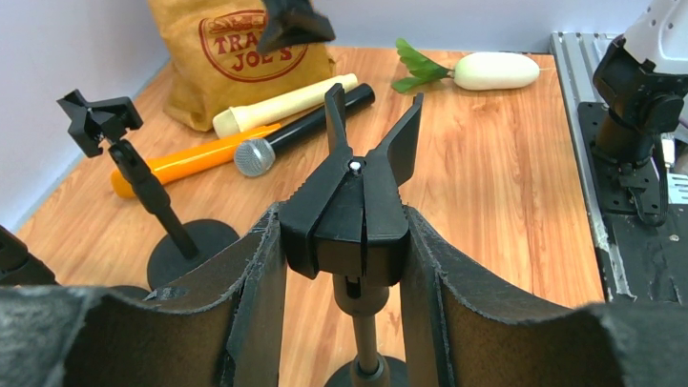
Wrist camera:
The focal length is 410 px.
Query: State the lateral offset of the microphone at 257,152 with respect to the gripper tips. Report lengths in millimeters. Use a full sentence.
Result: Compared with the fingertips, the microphone at 257,152 sits off to the side by 119 mm left.
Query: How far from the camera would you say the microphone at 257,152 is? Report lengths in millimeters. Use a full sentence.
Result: Relative to the camera, the microphone at 257,152 sits at a depth of 533 mm.
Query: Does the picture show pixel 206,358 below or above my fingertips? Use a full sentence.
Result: Pixel 206,358 appears below the fingertips in the picture.
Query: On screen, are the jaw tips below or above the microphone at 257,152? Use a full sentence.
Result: In the shot, the jaw tips are below the microphone at 257,152.
